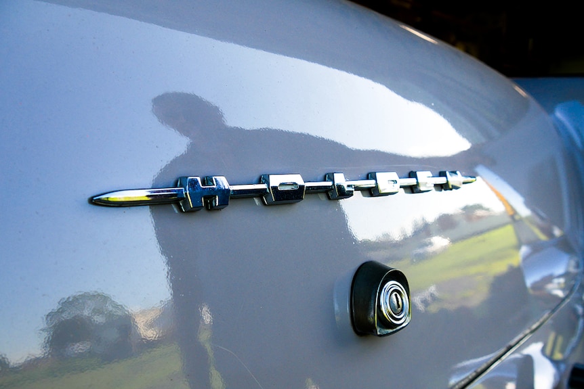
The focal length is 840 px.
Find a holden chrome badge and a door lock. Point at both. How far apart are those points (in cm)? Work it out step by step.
Holden chrome badge: at (280, 190), depth ~ 48.1 cm
Door lock: at (379, 300), depth ~ 50.8 cm
Gap in the image plane ~ 8.9 cm
Depth gap = 50.8 - 48.1 = 2.7 cm
Straight-line distance = sqrt(gap in the image plane**2 + depth gap**2) = sqrt(8.9**2 + 2.7**2) = 9.3 cm
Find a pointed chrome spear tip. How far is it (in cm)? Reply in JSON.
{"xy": [139, 197], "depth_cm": 42.5}
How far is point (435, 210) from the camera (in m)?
0.59
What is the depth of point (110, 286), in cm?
41.4
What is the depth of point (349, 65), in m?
0.56
